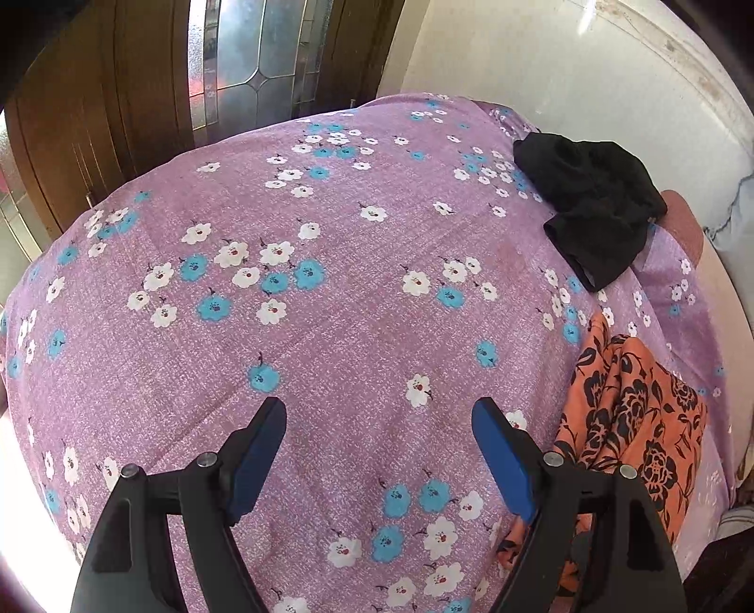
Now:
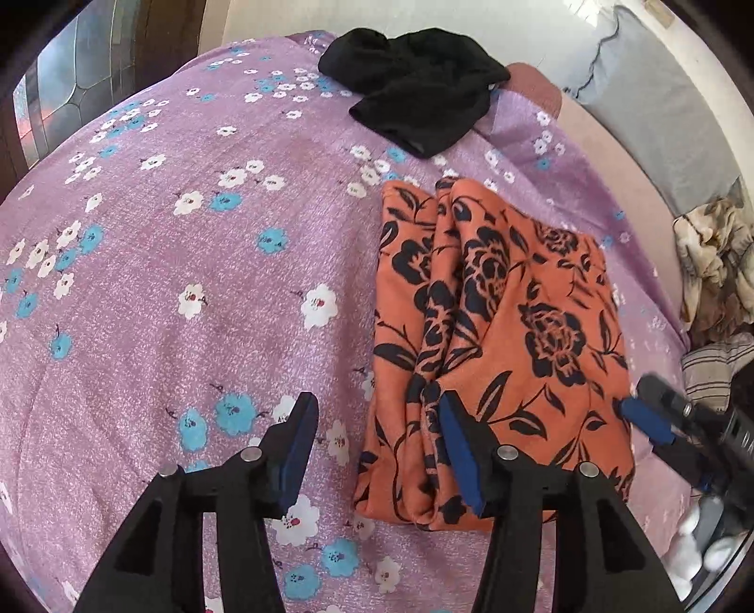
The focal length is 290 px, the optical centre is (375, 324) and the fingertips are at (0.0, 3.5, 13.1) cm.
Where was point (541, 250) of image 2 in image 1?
[671, 402]
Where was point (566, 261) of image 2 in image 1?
[684, 416]
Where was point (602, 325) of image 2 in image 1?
[688, 474]
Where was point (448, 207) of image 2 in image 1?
[619, 358]
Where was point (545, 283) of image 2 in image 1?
[666, 429]
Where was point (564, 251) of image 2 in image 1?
[686, 407]
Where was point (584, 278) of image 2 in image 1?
[690, 434]
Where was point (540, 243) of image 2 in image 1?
[673, 395]
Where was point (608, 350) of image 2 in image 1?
[686, 493]
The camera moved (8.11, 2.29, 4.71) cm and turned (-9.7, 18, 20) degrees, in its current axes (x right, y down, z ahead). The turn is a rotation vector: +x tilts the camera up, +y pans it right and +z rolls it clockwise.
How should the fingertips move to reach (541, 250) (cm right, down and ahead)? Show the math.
Match in image 1: (671, 402)
Lens distortion: too large to triangulate
Estimated depth ≈ 20.9 cm
Right of the camera ≈ 13.9 cm
Down from the camera ≈ -6.2 cm
From the fingertips = (right, down, depth) - fingertips = (13.9, -6.2, 20.9) - (0.0, 3.5, 13.1) = (13.9, -9.7, 7.8) cm
Between the fingers? no
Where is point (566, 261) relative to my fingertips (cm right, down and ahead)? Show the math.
Match in image 1: (684, 416)
Lens distortion: too large to triangulate
Estimated depth ≈ 21.3 cm
Right of the camera ≈ 17.0 cm
Down from the camera ≈ -5.6 cm
From the fingertips = (right, down, depth) - fingertips = (17.0, -5.6, 21.3) - (0.0, 3.5, 13.1) = (17.0, -9.1, 8.2) cm
Between the fingers? no
